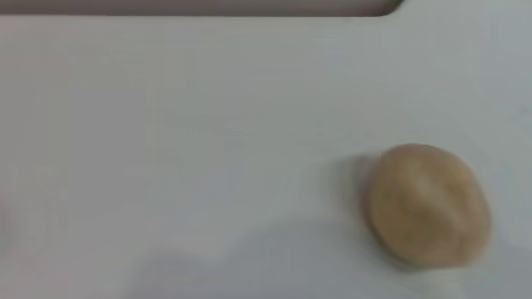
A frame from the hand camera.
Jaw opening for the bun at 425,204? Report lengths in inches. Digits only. 2.4
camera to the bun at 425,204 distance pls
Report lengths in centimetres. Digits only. 35.5
